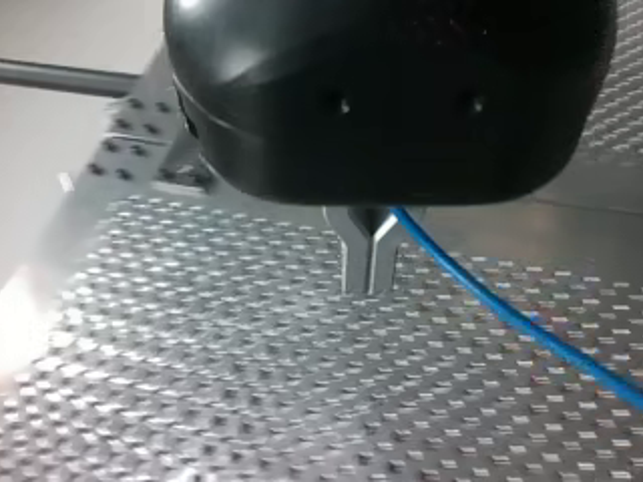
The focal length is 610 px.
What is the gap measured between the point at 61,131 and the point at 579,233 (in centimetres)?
50.6

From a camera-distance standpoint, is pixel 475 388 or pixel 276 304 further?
pixel 276 304

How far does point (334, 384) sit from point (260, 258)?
0.12 meters

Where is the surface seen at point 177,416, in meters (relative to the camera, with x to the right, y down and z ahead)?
(-0.098, 0.121, 0.416)

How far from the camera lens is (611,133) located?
529mm

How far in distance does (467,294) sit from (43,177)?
41.5 cm

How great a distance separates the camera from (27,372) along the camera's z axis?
449 millimetres

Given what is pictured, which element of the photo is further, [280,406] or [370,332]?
[370,332]

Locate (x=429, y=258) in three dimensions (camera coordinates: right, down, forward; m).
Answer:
(0.083, 0.013, 0.472)

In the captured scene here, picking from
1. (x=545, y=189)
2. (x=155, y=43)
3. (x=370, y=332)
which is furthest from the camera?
(x=155, y=43)

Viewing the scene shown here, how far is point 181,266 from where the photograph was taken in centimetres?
49.2

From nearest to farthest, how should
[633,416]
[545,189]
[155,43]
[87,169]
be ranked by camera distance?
[633,416], [545,189], [87,169], [155,43]

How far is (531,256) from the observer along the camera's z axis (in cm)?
46.3

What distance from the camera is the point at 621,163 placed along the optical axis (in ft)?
1.67

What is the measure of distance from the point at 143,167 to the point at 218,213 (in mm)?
95

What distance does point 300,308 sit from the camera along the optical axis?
0.46 meters

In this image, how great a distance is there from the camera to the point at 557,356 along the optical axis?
1.352 ft

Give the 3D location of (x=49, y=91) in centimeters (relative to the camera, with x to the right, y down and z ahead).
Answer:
(-30.5, -16.8, 69.2)

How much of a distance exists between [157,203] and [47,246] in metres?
0.10

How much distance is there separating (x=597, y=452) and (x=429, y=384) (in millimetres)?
109

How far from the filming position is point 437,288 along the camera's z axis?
0.46 meters

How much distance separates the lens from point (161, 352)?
1.469ft

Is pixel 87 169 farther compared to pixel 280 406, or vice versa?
pixel 87 169
